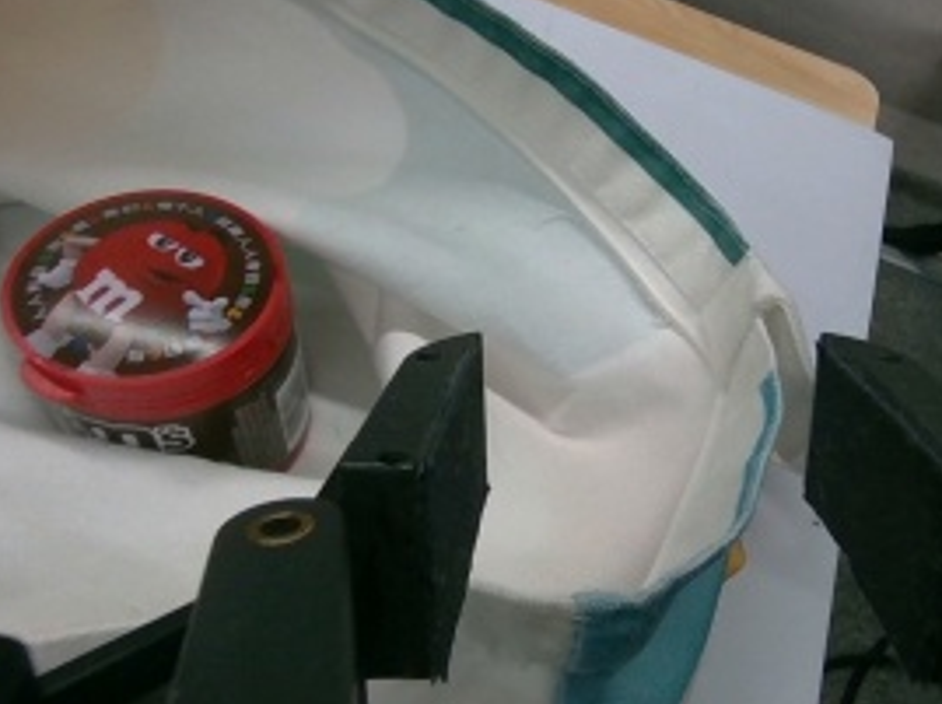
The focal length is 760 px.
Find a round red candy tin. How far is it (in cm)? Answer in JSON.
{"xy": [148, 316], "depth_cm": 18.0}
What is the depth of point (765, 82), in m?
0.47
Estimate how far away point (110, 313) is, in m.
0.18
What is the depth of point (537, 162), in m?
0.24
